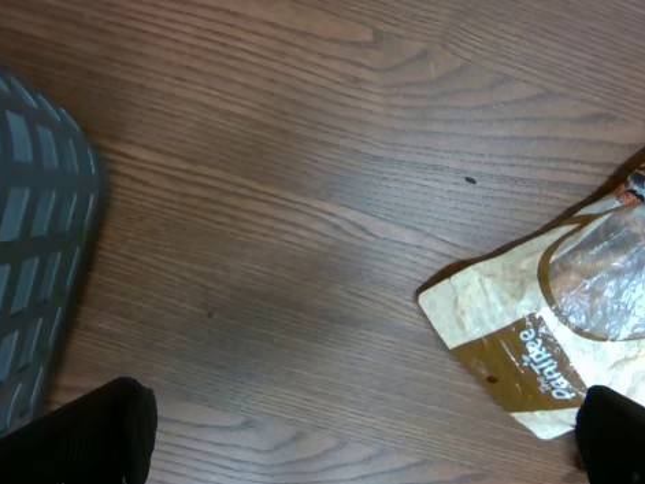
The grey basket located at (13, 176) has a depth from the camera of 7.1 inches.
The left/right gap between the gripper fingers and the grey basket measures 5.7 inches left.
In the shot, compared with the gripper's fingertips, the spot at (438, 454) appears lower.
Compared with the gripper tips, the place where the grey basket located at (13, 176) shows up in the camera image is higher.
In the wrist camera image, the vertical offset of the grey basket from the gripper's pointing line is 0.8 inches up.
